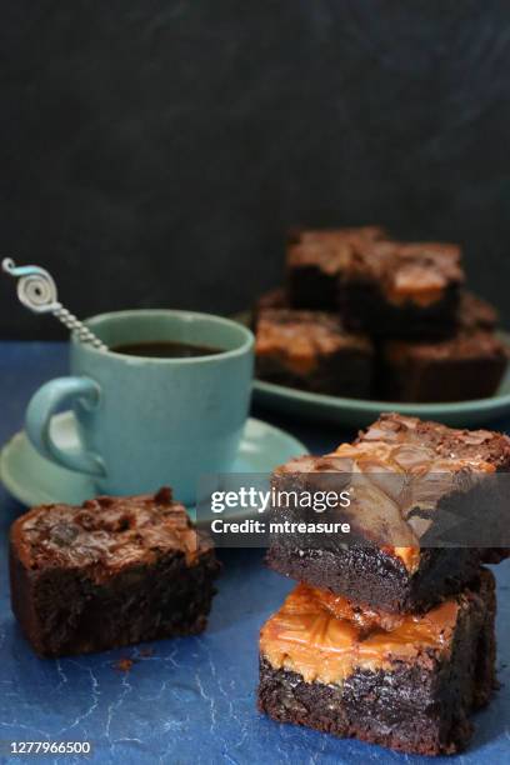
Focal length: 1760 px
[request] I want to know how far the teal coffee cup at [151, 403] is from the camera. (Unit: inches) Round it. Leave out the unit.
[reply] 29
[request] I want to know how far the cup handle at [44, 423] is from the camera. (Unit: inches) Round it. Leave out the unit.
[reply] 29
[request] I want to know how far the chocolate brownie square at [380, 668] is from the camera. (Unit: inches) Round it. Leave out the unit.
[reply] 24
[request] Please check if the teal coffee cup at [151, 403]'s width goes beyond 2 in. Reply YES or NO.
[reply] YES
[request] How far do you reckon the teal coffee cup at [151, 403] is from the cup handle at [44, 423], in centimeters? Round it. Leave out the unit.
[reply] 5
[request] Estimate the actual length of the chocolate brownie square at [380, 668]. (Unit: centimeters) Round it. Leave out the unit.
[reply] 8
